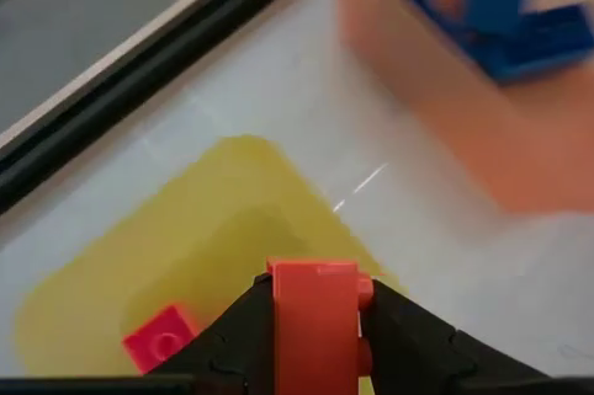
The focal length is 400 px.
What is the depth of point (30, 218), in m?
0.230
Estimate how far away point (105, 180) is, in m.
0.233
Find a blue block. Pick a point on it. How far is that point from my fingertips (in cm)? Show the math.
Where the fingertips would meet: at (321, 295), depth ≈ 11.0 cm
Blue block: at (504, 19), depth ≈ 21.6 cm
Forward = object depth - fingertip depth = 21.6 - 11.0 = 10.6 cm
Right of the fingertips ≈ 11.0 cm
Down from the fingertips ≈ -13.2 cm
Distance = √(forward² + right² + down²) = √(10.6² + 11.0² + (-13.2)²) = 20.2 cm
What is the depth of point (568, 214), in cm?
22.9
